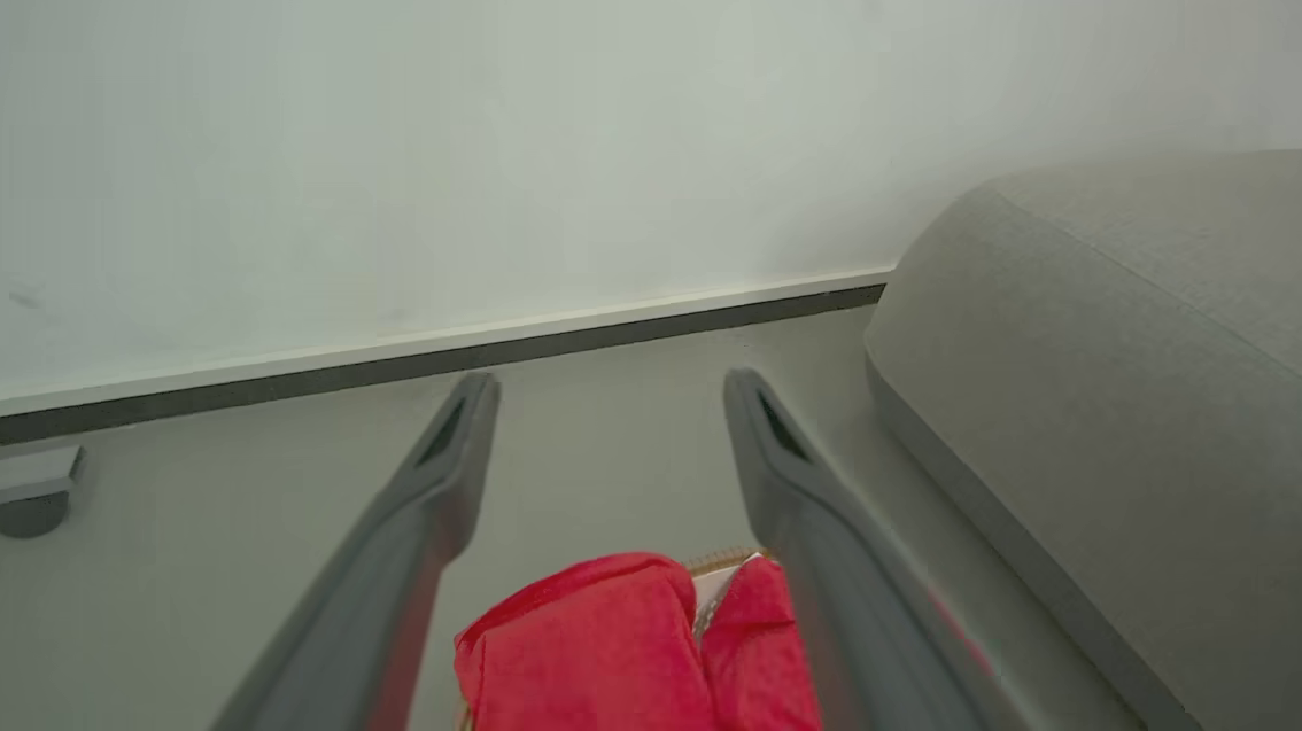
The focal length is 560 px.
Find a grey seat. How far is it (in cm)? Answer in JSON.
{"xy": [1099, 333], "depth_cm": 41.0}
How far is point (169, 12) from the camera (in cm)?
42.4
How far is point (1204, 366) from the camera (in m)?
0.356
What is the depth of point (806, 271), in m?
0.825
